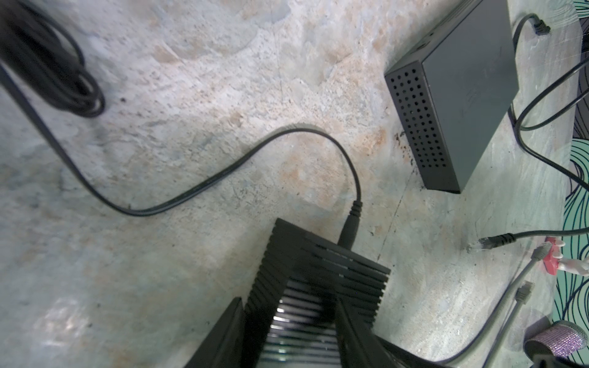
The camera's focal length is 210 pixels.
Depth-wise, which is further back, the spot at (302, 33) or the spot at (74, 73)?
=> spot at (302, 33)
Find the distance between the spot at (207, 131) and the camera. Answer in centimeters. Number only.
=> 9.1
The spot at (494, 120) is less than 30 centimeters from camera, true? (Y/N)
=> Y
If you stretched a string from the spot at (207, 131) straight to the spot at (74, 73), how long would it be (centimeters)? Number only.
=> 4.4
